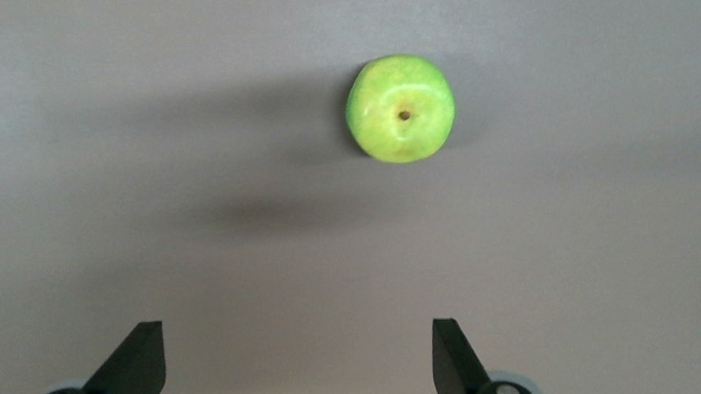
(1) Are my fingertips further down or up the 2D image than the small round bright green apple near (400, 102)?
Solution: down
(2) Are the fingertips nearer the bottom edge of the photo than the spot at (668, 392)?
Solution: no
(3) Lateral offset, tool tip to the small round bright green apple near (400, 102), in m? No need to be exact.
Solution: right 0.06 m
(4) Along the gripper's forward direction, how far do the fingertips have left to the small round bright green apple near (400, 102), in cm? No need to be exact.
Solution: approx. 17 cm
